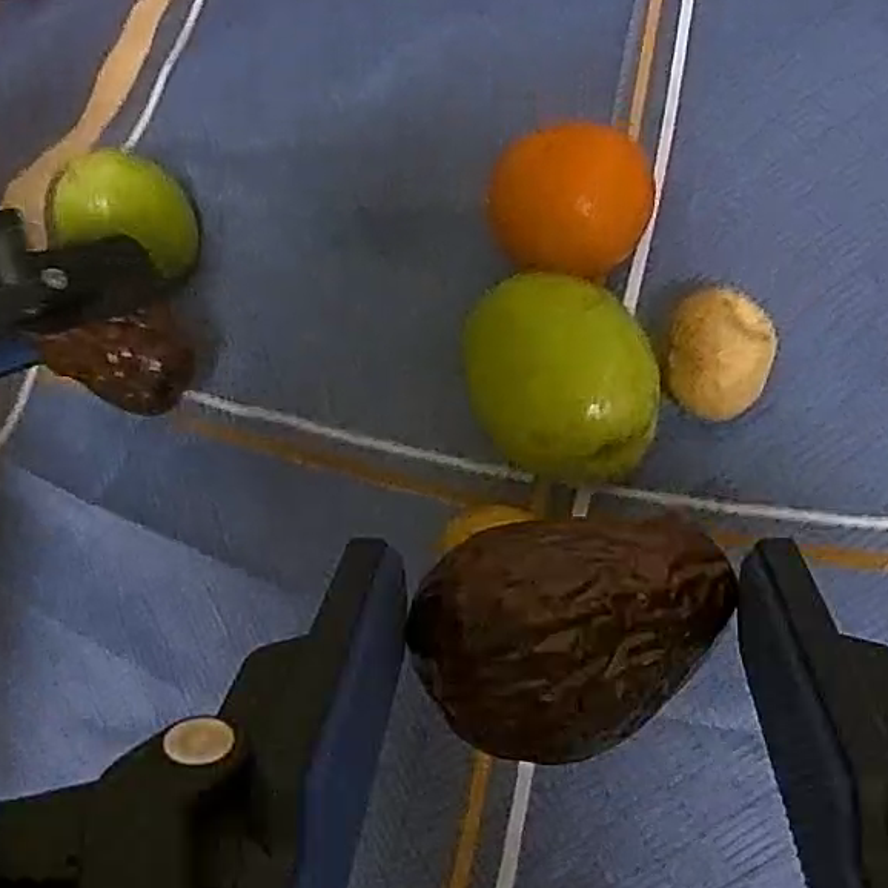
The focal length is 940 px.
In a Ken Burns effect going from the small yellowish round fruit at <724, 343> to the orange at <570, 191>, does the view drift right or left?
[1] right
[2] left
2
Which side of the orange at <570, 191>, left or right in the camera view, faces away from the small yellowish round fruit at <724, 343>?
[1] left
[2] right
1
